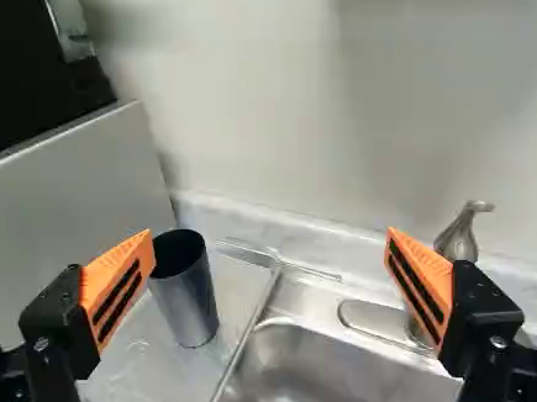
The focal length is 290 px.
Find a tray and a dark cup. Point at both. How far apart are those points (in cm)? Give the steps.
Tray: at (151, 386), depth ≈ 40.7 cm
Dark cup: at (184, 292), depth ≈ 37.9 cm
Difference in the image plane ≈ 15.4 cm
Depth difference = 40.7 - 37.9 = 2.8 cm
Distance = sqrt(difference in the image plane^2 + depth difference^2) = sqrt(15.4^2 + 2.8^2) = 15.7 cm
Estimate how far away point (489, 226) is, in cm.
43.9
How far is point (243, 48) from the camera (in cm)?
44.6
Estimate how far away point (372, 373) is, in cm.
45.2
